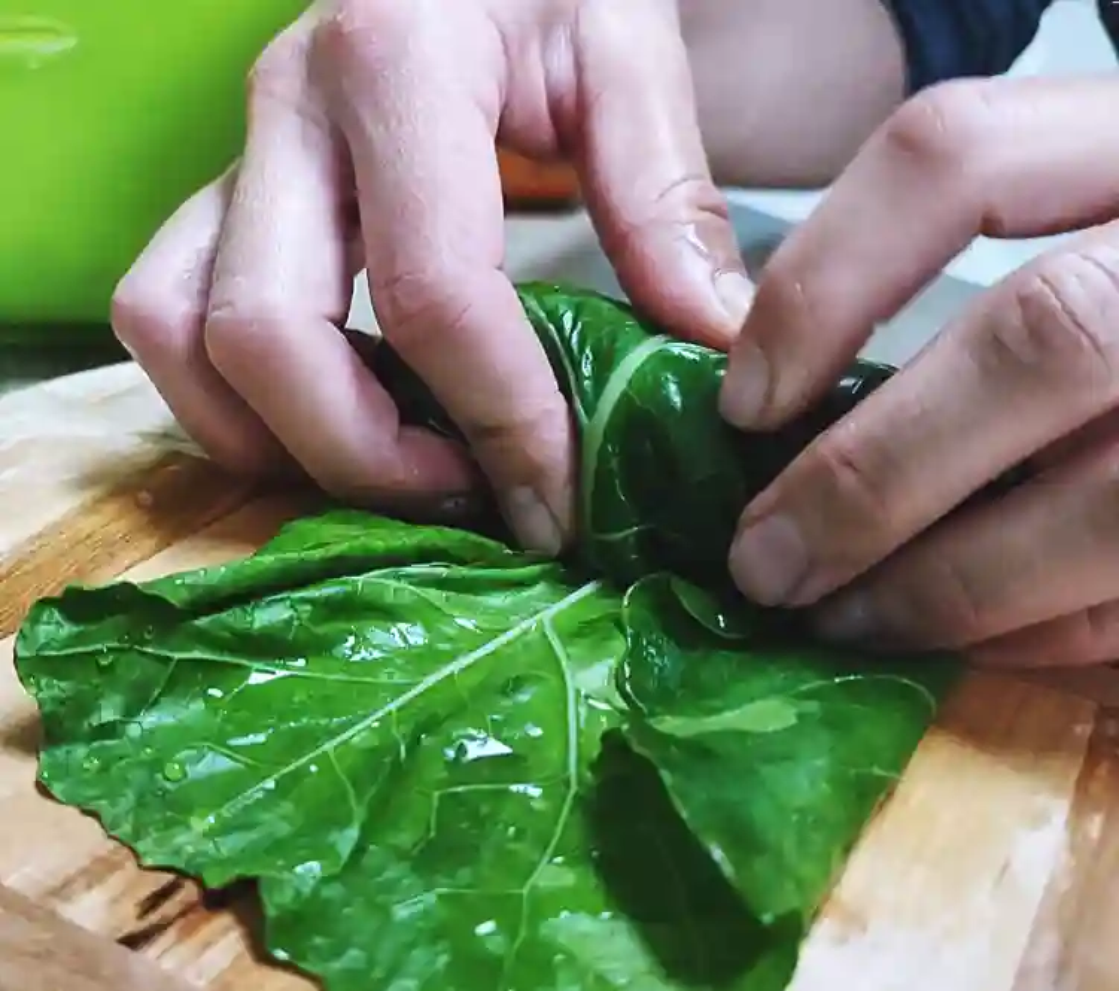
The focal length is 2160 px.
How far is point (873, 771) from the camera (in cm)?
32.3
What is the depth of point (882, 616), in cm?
34.8
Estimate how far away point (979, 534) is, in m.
0.339
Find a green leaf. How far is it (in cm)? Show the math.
Pixel: (318, 690)
Opposite edges: (45, 735), (622, 641)
Size in pixels = sqrt((622 - 45)**2 + (735 - 641)**2) = 585 px
Real size ~ 9.0 cm
Depth = focal length * real size / size in pixels = 2160 * 9.0 / 585 = 33.2 cm
